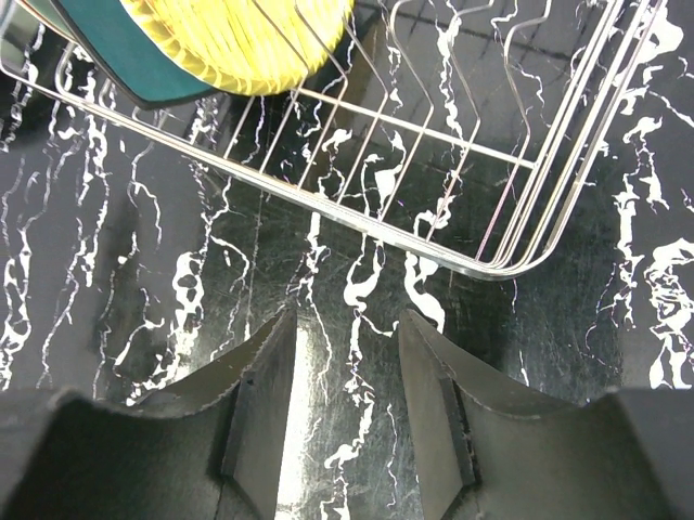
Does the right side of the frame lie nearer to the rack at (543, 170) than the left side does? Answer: Yes
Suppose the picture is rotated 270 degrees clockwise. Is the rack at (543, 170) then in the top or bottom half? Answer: Top
